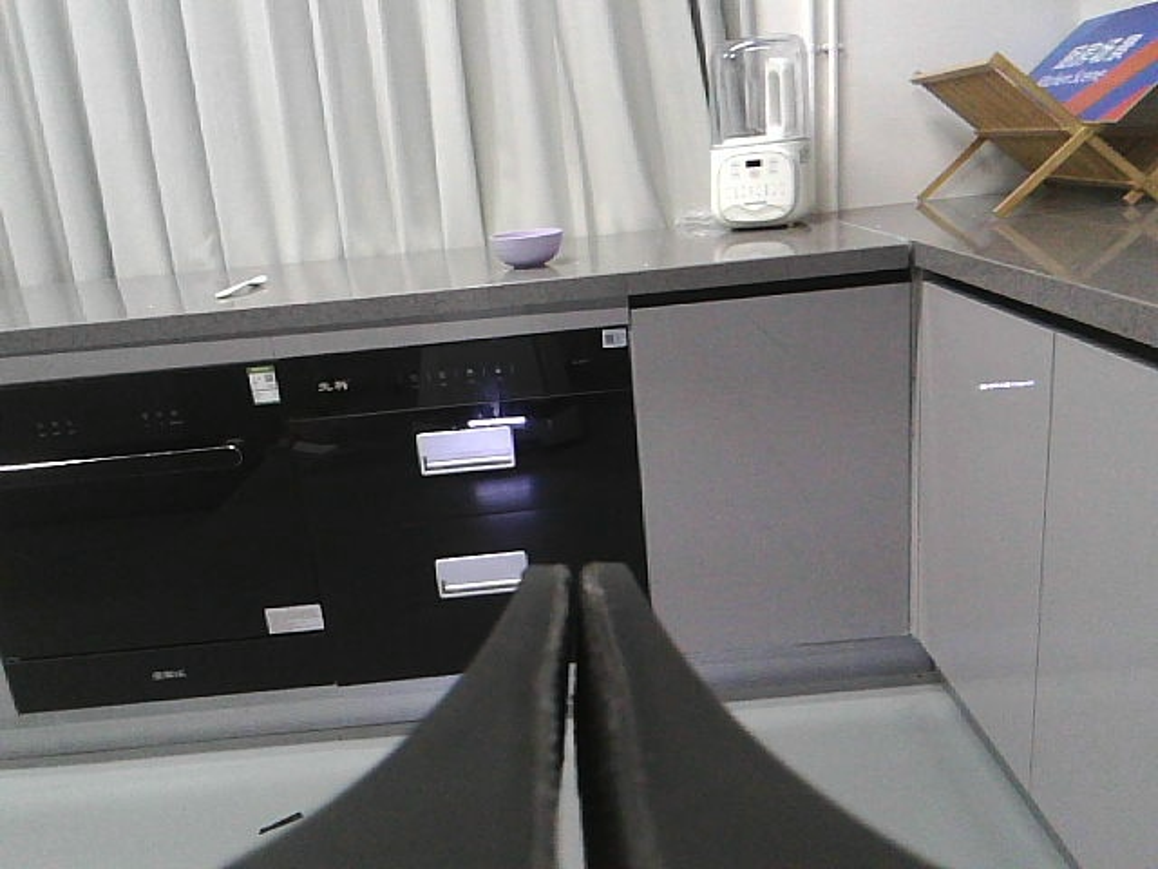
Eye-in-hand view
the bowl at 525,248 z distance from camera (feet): 5
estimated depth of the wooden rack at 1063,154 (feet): 5
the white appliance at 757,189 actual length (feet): 1
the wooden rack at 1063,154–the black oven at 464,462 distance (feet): 4
